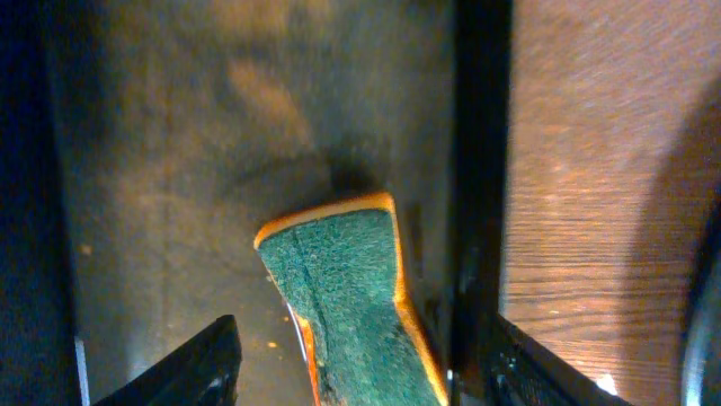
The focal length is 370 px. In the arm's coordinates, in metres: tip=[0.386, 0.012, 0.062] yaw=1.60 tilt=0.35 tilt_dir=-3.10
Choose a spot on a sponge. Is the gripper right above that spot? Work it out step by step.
Sponge: at (329, 248)
Going straight down, the gripper lands at: (360, 279)
Error right in the image: about -0.012 m
Error up in the image: about 0.012 m
Image right, in the arm's axes = (cos(yaw), sin(yaw)) = (cos(1.60), sin(1.60)) = (-0.029, 1.000)
Image up, in the arm's axes = (-sin(yaw), cos(yaw)) = (-1.000, -0.029)
Move = error right * image right + error up * image up = -0.012 * (-0.029, 1.000) + 0.012 * (-1.000, -0.029) = (-0.012, -0.012) m
New position = tip + move = (0.386, 0.012) + (-0.012, -0.012) = (0.374, 0.000) m
Distance to move = sqrt((-0.012)^2 + (-0.012)^2) = 0.017 m
Lined up (within 0.02 m)? 0.017 < 0.02, so yes
